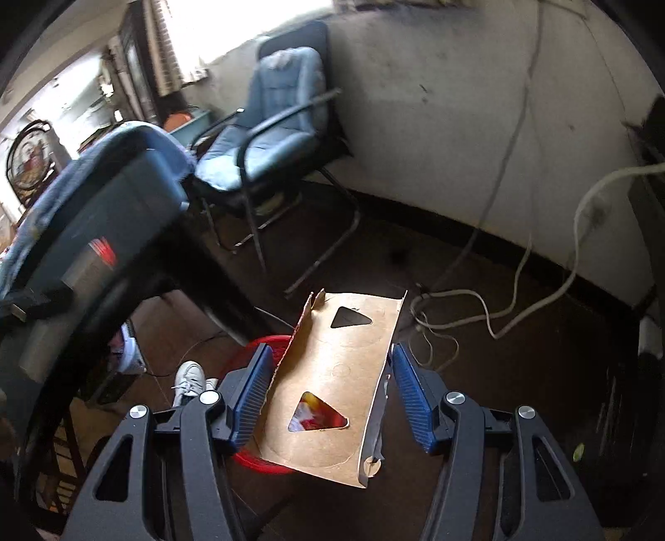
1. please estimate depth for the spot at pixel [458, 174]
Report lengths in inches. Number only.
28.1
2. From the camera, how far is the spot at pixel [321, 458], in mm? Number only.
81
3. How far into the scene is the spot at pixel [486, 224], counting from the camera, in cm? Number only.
77.2
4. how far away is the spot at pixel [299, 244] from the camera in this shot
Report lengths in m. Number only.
1.129
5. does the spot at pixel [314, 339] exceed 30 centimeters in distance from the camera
no
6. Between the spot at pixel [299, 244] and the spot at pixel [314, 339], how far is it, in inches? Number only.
40.5
